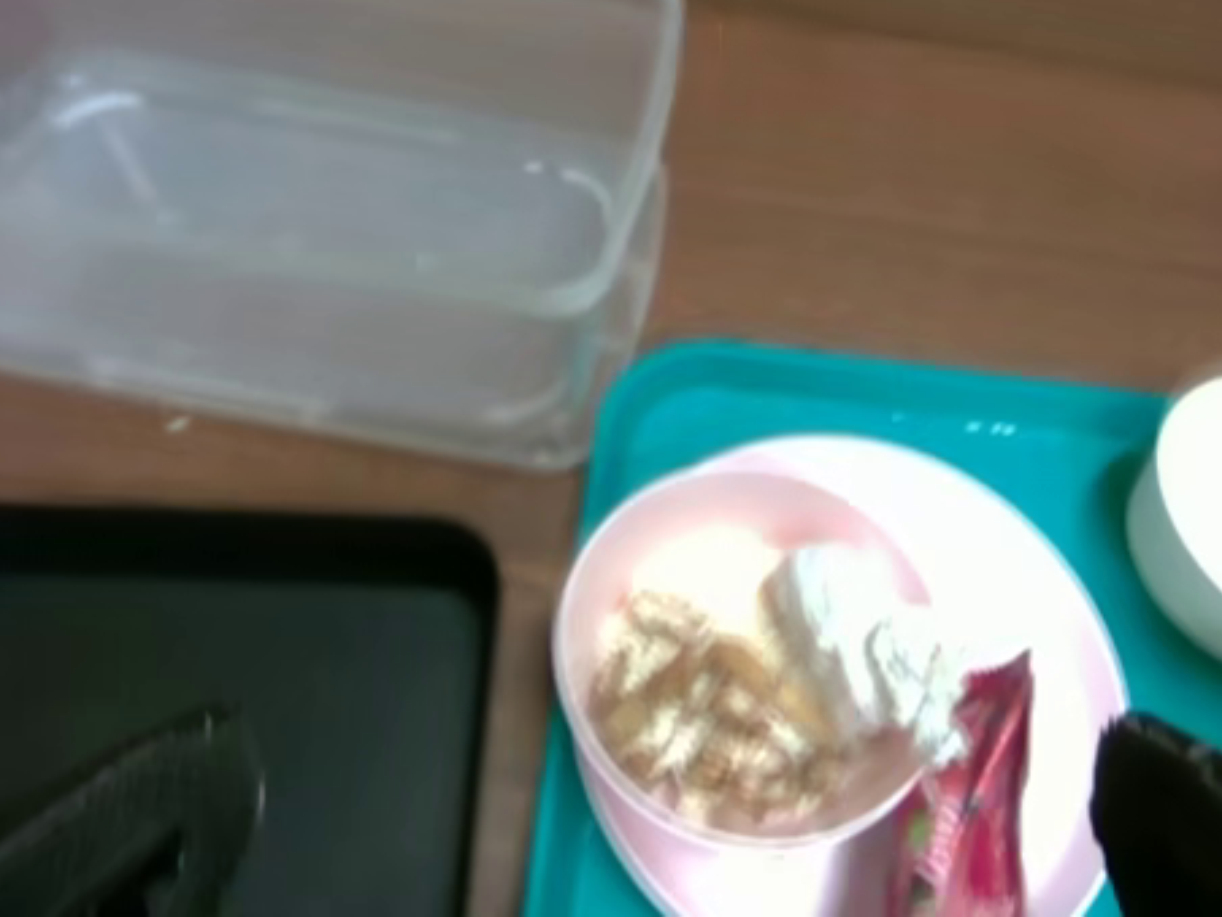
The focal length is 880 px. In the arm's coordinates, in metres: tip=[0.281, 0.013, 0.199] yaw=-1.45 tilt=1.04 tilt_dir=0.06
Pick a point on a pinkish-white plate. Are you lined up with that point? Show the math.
Pinkish-white plate: at (985, 561)
Spot straight below the gripper: (603, 911)
Error right in the picture ≈ 0.138 m
Error up in the picture ≈ 0.118 m
Picture right, in the arm's axes = (cos(yaw), sin(yaw)) = (cos(-1.45), sin(-1.45)) = (0.121, -0.993)
Picture up, in the arm's axes = (-sin(yaw), cos(yaw)) = (0.993, 0.121)
Move = error right × picture right + error up × picture up = 0.138 × (0.121, -0.993) + 0.118 × (0.993, 0.121) = (0.134, -0.123) m
Target = tip + move = (0.281, 0.013) + (0.134, -0.123) = (0.415, -0.110) m
Length of the move = √(0.134² + (-0.123)²) = 0.182 m
Lined up (within 0.02 m)? 0.182 ≥ 0.02, so no
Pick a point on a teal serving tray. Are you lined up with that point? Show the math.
Teal serving tray: at (1050, 439)
Spot straight below the gripper: (603, 911)
Error right in the picture ≈ 0.182 m
Error up in the picture ≈ 0.181 m
Picture right, in the arm's axes = (cos(yaw), sin(yaw)) = (cos(-1.45), sin(-1.45)) = (0.121, -0.993)
Picture up, in the arm's axes = (-sin(yaw), cos(yaw)) = (0.993, 0.121)
Move = error right × picture right + error up × picture up = 0.182 × (0.121, -0.993) + 0.181 × (0.993, 0.121) = (0.202, -0.159) m
Target = tip + move = (0.281, 0.013) + (0.202, -0.159) = (0.483, -0.146) m
Length of the move = √(0.202² + (-0.159)²) = 0.257 m
Lined up (within 0.02 m)? 0.257 ≥ 0.02, so no
